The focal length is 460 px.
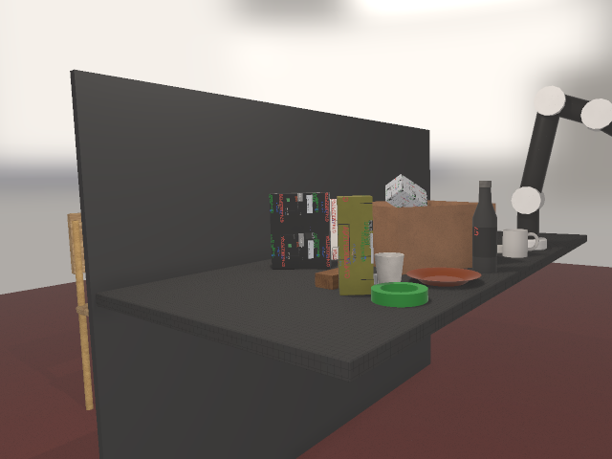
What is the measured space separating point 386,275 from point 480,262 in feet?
1.01

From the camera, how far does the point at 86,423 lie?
1.94 meters

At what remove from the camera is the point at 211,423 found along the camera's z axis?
1329 mm

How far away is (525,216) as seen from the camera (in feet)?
4.88

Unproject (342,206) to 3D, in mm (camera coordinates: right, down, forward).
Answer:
(76, -48, 943)

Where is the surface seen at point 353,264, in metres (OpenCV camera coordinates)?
(0.099, 0.072, 0.954)

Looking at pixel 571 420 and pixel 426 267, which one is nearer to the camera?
pixel 426 267

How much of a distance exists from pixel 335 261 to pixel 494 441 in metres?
0.94

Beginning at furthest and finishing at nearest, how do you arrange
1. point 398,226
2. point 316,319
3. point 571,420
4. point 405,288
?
1. point 571,420
2. point 398,226
3. point 405,288
4. point 316,319

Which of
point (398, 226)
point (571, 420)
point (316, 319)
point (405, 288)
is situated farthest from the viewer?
point (571, 420)

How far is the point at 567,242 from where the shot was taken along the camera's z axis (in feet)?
5.37

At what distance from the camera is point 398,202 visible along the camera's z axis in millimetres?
1457

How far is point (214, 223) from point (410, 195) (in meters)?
0.60

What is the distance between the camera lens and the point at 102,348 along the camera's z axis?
1.09 metres

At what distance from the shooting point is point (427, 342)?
2348 millimetres

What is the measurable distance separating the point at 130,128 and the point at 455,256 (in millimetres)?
869

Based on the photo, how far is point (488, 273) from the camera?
113.3 cm

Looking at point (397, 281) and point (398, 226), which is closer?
point (397, 281)

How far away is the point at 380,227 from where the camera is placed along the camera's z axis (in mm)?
1234

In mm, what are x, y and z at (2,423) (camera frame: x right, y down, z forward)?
(-1245, 797, 1972)

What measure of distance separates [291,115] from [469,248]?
713mm

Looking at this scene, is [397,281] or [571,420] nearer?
[397,281]

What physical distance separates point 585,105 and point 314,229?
36.29 inches
